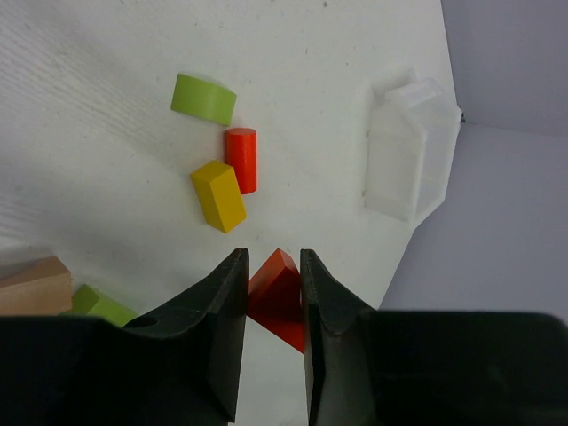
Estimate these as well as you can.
Where along the depth axis is the surface at column 224, row 347, counting from the camera, in cm?
=> 9.2
How far is the surface at column 100, row 136 located from the surface at column 95, row 27, in cm?
=> 5.9
Tell me the distance from the camera to the surface at column 509, row 31. In cm, please.
=> 53.4
distance camera the surface at column 537, row 56
In cm, please.
=> 55.3
In the actual world, the surface at column 493, row 53 is how far from the surface at column 509, row 31, in cm?
=> 5.5
Would you say the surface at column 459, row 341 sits under 1.7cm away from the camera? (Y/N)
=> N
Would you say the surface at column 493, row 53 lies more than 43cm from where the camera is? (Y/N)
=> Y
